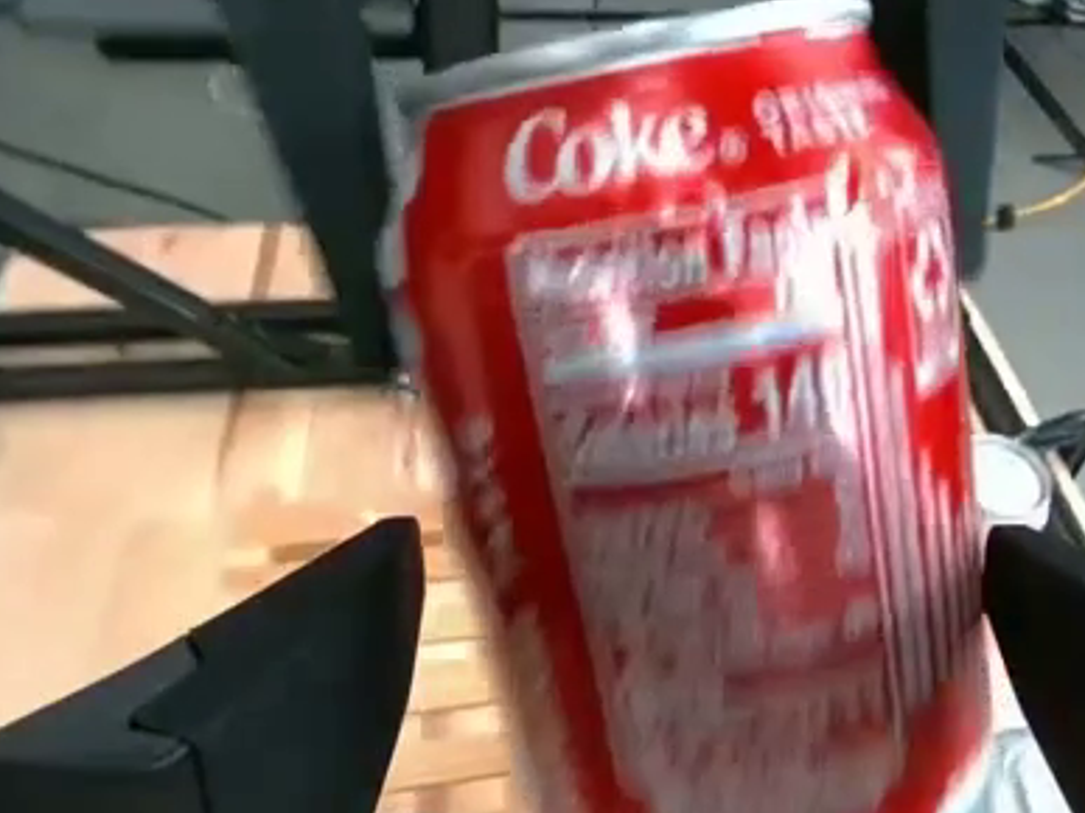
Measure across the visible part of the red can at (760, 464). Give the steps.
Physical size ≈ 5.6 cm
Opposite edges: (458, 498), (968, 442)
Size in the image = √((968 − 458)² + (498 − 442)²) = 513 px
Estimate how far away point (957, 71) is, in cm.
11.1
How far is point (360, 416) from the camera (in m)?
0.62
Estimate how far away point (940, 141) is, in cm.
11.2
